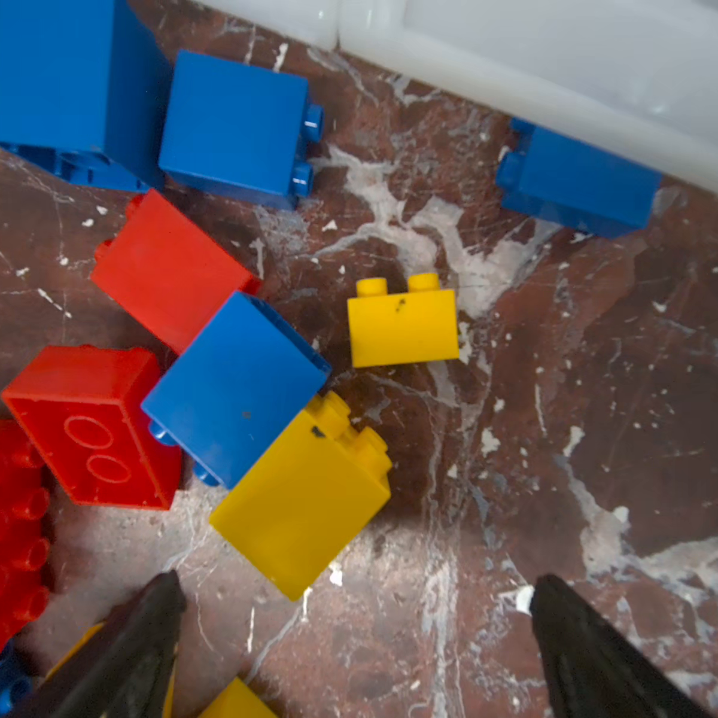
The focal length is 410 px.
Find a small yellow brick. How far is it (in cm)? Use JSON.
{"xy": [402, 326], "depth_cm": 11.9}
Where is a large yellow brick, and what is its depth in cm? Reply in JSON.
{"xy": [301, 497], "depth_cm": 10.7}
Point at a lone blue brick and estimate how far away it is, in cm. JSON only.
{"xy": [578, 180], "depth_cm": 11.5}
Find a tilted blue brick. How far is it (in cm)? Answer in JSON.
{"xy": [236, 386], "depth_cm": 10.6}
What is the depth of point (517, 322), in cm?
13.4
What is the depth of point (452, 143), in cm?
13.1
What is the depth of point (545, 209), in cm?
12.3
